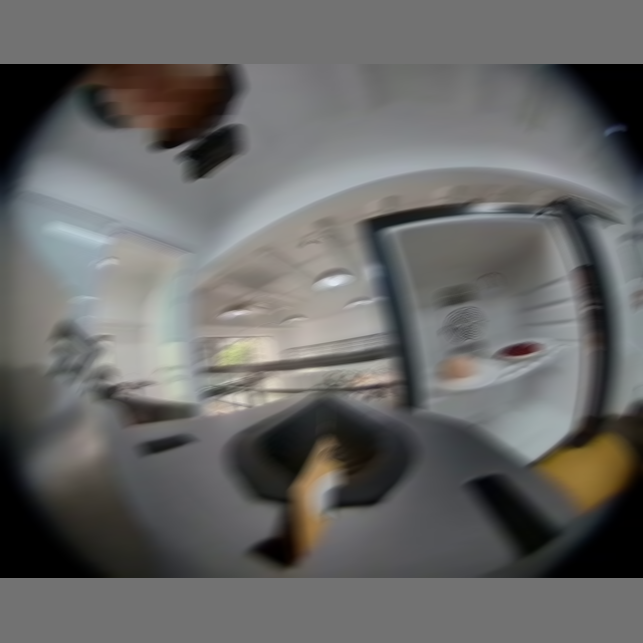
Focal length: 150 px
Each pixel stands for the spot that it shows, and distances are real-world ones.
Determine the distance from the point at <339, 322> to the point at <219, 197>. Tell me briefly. The distance is about 499 cm.
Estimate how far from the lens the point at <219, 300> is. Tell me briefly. Close to 396 cm.
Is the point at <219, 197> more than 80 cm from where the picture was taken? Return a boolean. True
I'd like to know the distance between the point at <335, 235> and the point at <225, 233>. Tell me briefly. 236 cm or so.
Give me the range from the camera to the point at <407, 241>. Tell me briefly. Estimated at 18 cm.
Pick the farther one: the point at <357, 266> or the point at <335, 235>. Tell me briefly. It's the point at <357, 266>.
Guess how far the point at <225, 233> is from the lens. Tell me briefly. 141 cm or so.
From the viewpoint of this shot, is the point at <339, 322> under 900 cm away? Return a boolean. True
